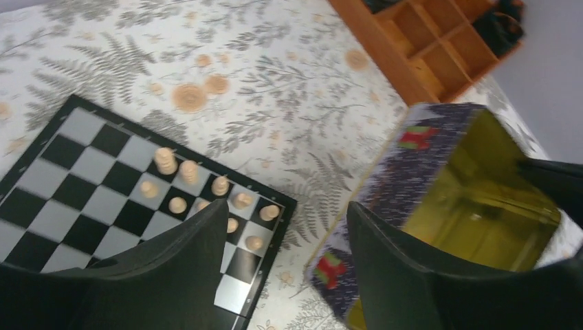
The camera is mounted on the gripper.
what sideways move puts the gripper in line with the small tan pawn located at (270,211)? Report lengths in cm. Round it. 2 cm to the left
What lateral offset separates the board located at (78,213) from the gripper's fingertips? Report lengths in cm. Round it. 21 cm to the left
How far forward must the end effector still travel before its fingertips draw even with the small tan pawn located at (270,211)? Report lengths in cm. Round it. approx. 10 cm
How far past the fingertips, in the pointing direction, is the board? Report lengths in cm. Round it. approx. 7 cm
